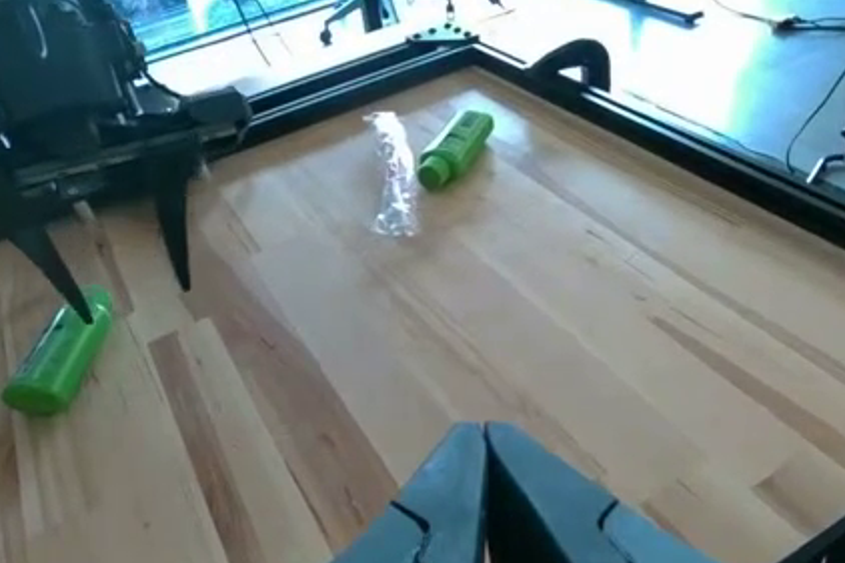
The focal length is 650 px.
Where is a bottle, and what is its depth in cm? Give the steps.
Location: (53, 359)
Endpoints: (40, 336), (89, 371)
Size in the image = √((89 − 40)² + (371 − 336)²) = 60 px
Actual size ≈ 3.9 cm
Distance = focal length × actual size / size in the image = 650 × 3.9 / 60 = 42.2 cm
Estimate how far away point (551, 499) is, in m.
0.076
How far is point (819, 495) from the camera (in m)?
0.293
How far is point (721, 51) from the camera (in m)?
2.657
